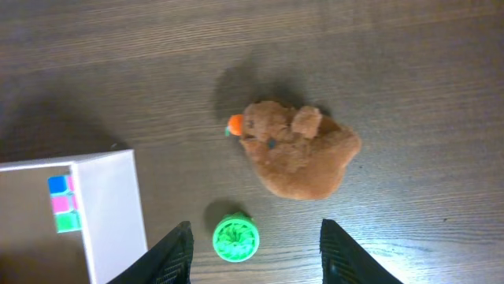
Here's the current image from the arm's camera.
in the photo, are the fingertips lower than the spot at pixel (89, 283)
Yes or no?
No.
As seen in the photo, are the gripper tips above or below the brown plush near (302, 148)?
Below.
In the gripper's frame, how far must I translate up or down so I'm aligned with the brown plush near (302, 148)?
2.7 cm down.
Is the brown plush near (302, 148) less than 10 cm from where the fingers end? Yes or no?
No.
